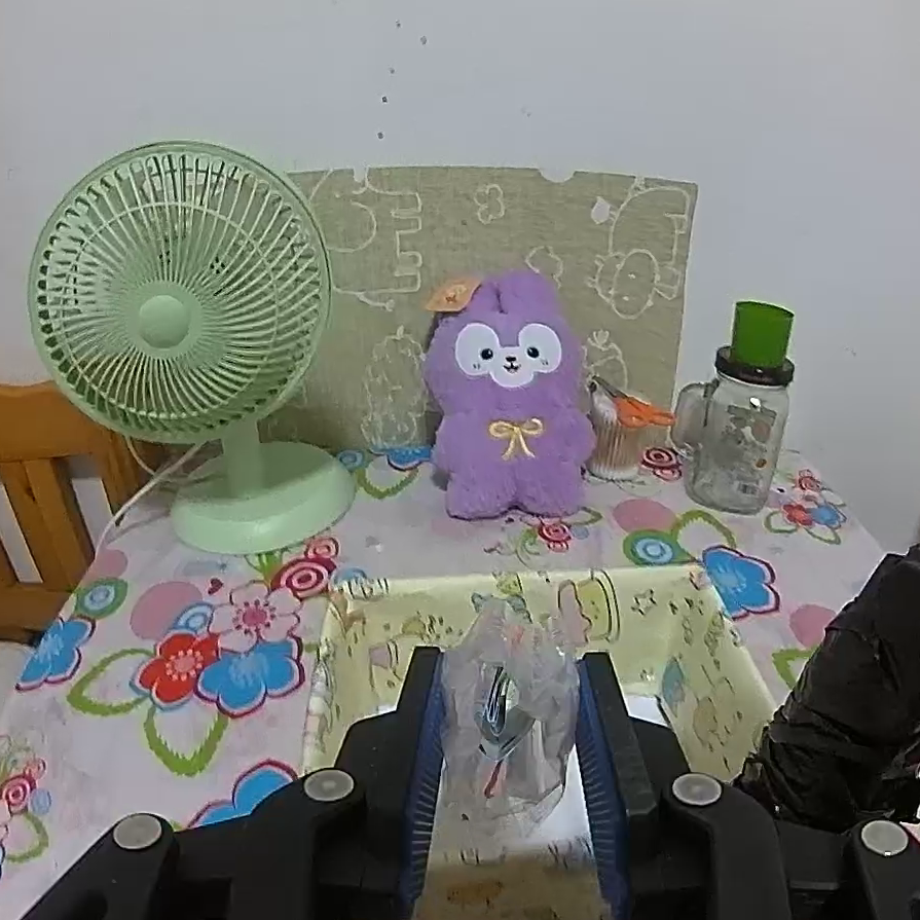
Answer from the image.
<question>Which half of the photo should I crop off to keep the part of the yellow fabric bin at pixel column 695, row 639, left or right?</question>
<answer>Left.</answer>
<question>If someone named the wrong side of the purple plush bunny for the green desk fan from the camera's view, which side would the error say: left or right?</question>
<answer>Right.</answer>
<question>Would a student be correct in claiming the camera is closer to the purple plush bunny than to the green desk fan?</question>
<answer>No.</answer>
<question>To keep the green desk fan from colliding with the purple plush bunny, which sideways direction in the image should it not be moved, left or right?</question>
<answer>Right.</answer>
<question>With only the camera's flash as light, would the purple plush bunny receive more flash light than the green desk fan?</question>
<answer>No.</answer>
